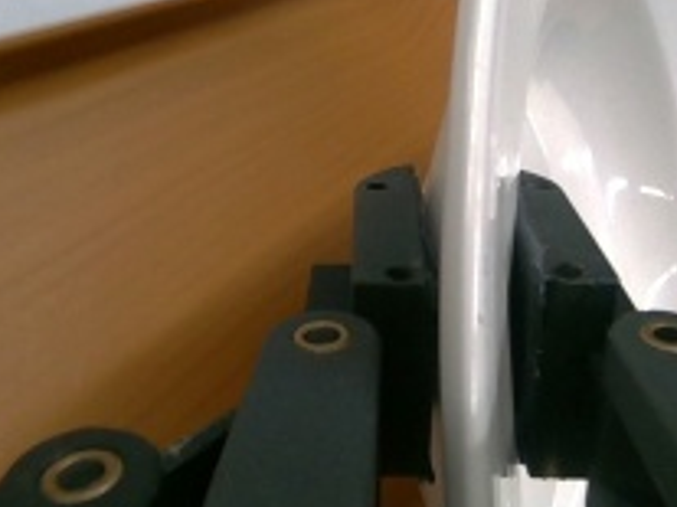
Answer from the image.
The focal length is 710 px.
Need the farther of the plate @ (603, 106) and the surface at (439, 27) from the camera.
Answer: Between the plate @ (603, 106) and the surface at (439, 27), the object deeper in the scene is the surface at (439, 27).
Which lies at a shorter distance from the camera: the surface at (430, 1) or the surface at (76, 318)?
Answer: Between the surface at (430, 1) and the surface at (76, 318), the one that comes first in depth is the surface at (76, 318).
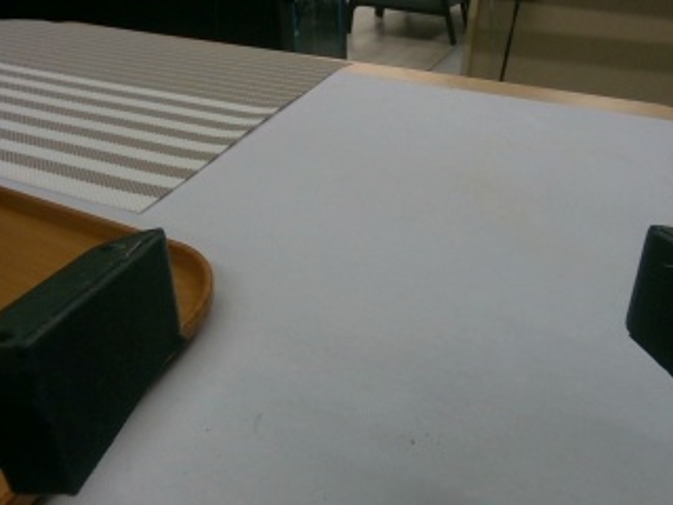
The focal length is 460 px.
Need the farther of the surface at (573, 251) and the surface at (95, 449) from the camera.
Answer: Between the surface at (573, 251) and the surface at (95, 449), the object deeper in the scene is the surface at (573, 251).
Which lies at a shorter distance from the camera: the surface at (93, 89) or the bare cover @ (451, 261)?
Answer: Between the surface at (93, 89) and the bare cover @ (451, 261), the one that comes first in depth is the bare cover @ (451, 261).
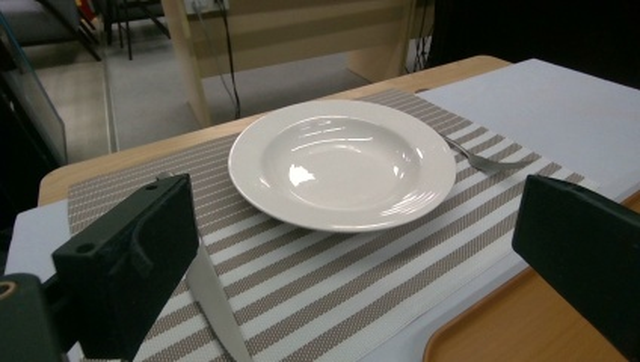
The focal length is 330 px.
Need the farther of the knife @ (215, 302) and the plate @ (343, 160) from the camera.
Answer: Between the knife @ (215, 302) and the plate @ (343, 160), the object deeper in the scene is the plate.
Which lies at a shorter distance from the camera: the surface at (290, 279) or the surface at (280, 104)?
Answer: Between the surface at (290, 279) and the surface at (280, 104), the one that comes first in depth is the surface at (290, 279).
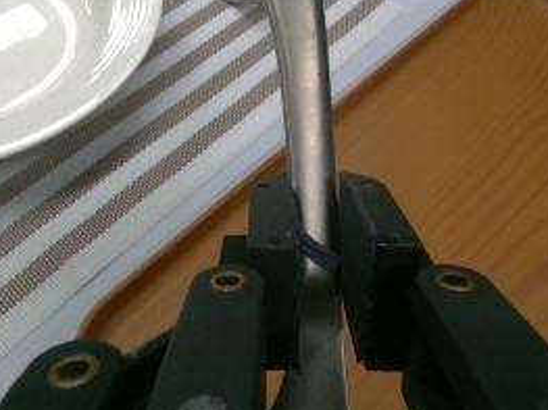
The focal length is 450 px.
Need the farther of the metal utensil @ (305, 82) and the surface at (67, 107) from the camera.
Answer: Between the metal utensil @ (305, 82) and the surface at (67, 107), the object deeper in the scene is the surface at (67, 107).
Which lies at a shorter distance from the camera: the surface at (509, 394) or the surface at (80, 321)?
Answer: Between the surface at (509, 394) and the surface at (80, 321), the one that comes first in depth is the surface at (509, 394).
